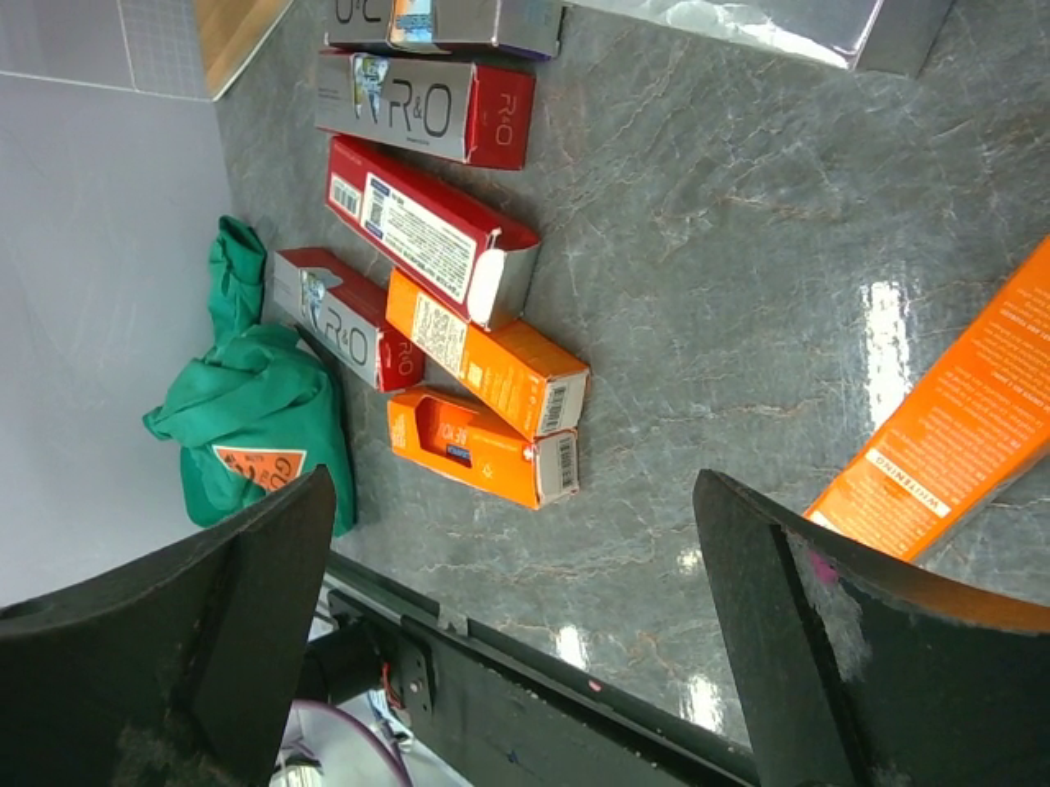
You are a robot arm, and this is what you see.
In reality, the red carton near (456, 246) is 58 mm wide.
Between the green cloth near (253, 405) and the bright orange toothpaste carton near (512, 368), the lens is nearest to the bright orange toothpaste carton.
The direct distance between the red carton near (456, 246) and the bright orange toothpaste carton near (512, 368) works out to 74 mm.
